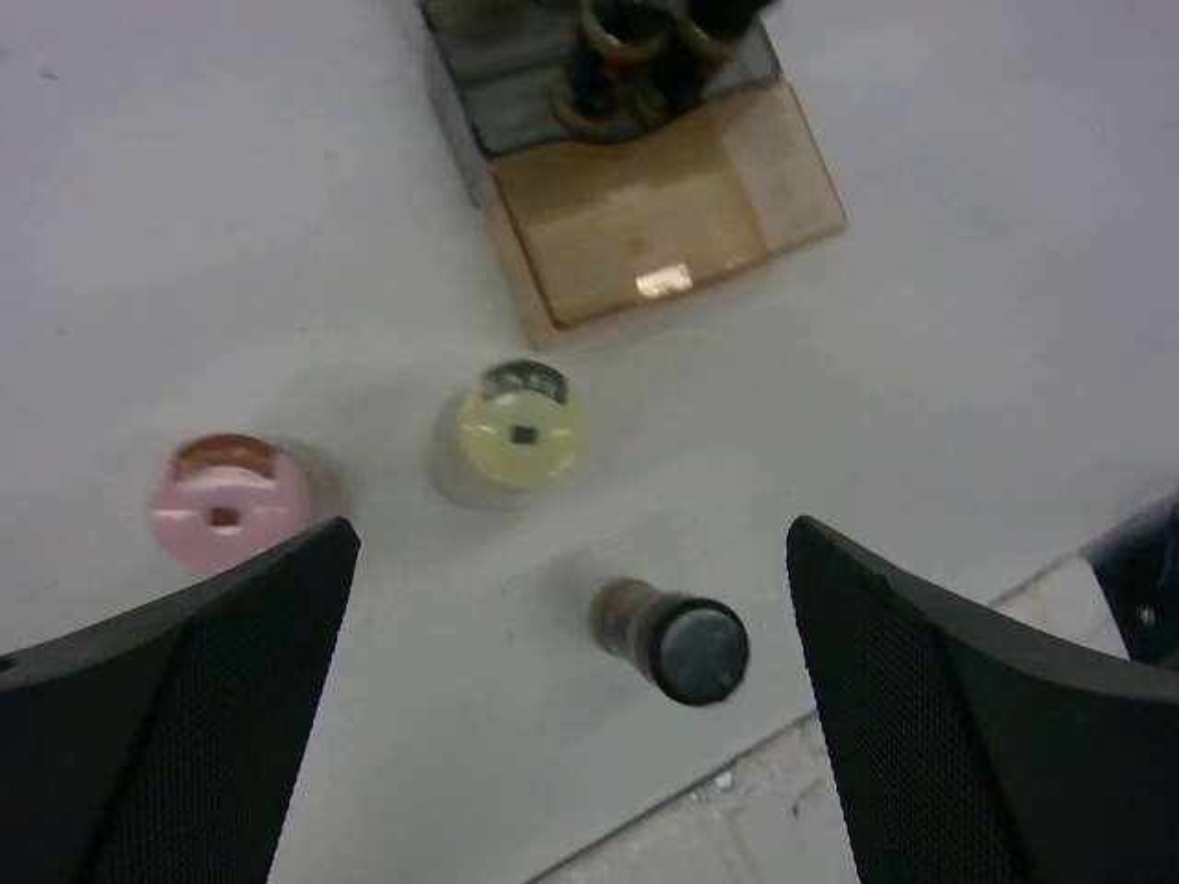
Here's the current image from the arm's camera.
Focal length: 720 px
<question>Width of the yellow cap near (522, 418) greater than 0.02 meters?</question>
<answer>yes</answer>
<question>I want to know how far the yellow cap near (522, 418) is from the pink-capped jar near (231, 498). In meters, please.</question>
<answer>0.099 meters</answer>
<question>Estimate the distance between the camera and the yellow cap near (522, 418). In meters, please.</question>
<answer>0.257 meters</answer>
